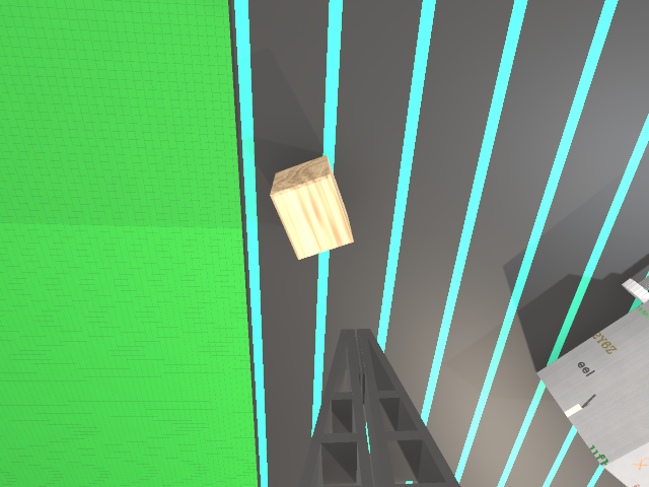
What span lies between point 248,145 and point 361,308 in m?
0.15

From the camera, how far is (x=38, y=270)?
1.10 metres

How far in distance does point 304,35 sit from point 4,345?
148.9 centimetres

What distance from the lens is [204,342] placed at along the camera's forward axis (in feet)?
4.09

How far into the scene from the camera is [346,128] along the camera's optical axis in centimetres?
24.3

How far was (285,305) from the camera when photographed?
303 millimetres

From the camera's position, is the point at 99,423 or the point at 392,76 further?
the point at 99,423

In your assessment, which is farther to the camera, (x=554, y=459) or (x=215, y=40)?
(x=215, y=40)

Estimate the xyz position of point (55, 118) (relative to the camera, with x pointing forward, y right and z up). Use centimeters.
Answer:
(91.9, -64.5, 30.0)

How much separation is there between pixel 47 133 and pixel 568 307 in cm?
111.9

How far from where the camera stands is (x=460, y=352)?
1.091 feet

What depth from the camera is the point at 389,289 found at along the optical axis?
30.0 centimetres

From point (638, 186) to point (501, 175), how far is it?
100 millimetres

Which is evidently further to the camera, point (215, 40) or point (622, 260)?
point (215, 40)

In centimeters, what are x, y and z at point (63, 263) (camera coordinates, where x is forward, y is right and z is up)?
(109.6, -74.6, -5.7)

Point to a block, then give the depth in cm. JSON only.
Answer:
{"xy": [311, 208], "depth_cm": 21.8}

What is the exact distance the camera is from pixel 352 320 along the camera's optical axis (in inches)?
12.29

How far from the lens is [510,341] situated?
1.079 ft
